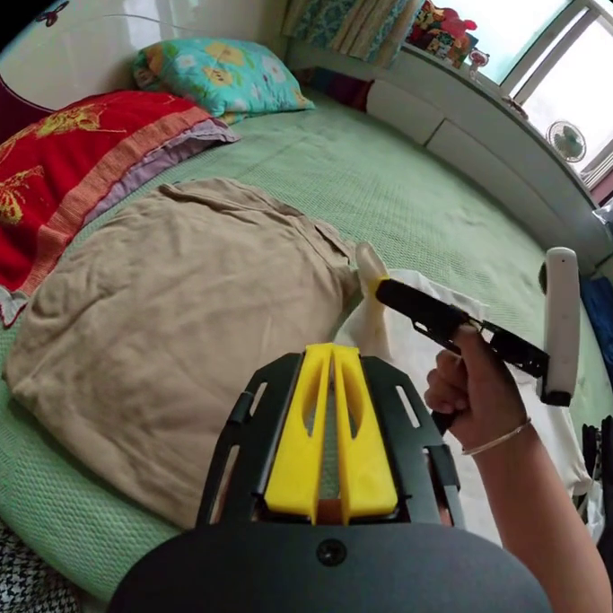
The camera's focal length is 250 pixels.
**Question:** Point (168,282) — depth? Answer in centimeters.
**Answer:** 23.9

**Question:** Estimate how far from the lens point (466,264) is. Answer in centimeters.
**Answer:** 52.1

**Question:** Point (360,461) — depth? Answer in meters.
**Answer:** 0.063

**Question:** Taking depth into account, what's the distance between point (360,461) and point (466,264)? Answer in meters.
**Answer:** 0.600

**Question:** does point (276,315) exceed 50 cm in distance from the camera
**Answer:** No

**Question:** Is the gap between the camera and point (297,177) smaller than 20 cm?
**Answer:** No

